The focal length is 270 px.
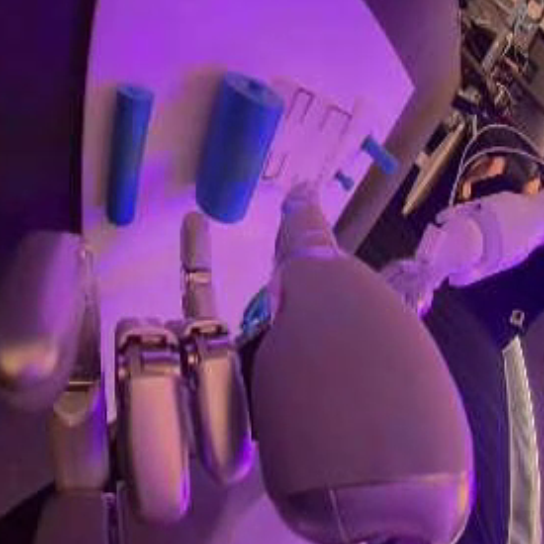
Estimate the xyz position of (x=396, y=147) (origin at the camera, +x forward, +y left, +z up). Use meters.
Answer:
(0.431, -0.223, 0.179)

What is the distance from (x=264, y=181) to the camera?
0.201m

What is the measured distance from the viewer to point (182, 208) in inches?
6.18

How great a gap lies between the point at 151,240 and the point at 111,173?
0.189ft

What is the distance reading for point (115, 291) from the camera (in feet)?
0.493

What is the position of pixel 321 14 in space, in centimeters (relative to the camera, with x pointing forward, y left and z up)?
(13.5, -3.2, 12.6)

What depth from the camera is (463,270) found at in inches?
15.09

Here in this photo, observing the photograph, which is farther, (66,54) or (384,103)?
(384,103)

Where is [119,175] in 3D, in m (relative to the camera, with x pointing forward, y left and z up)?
(0.096, 0.062, 0.033)

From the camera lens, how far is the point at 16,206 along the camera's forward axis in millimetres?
80

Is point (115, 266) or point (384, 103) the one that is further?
point (384, 103)

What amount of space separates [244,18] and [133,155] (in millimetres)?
75

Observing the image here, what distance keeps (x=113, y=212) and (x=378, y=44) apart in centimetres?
23.3

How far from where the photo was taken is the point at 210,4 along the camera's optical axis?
0.092 meters

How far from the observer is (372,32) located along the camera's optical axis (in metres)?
0.178

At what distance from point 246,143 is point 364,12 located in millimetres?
138

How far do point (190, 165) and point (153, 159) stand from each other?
0.99 inches

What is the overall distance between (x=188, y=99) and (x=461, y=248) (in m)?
0.434

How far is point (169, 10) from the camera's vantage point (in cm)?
8.2

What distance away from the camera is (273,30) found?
0.123 meters

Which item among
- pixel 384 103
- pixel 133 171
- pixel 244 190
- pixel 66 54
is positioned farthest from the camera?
pixel 384 103

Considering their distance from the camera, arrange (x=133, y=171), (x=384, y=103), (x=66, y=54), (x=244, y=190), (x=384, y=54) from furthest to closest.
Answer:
(x=384, y=103) > (x=384, y=54) > (x=244, y=190) > (x=133, y=171) > (x=66, y=54)

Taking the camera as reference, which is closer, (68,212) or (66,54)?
(66,54)
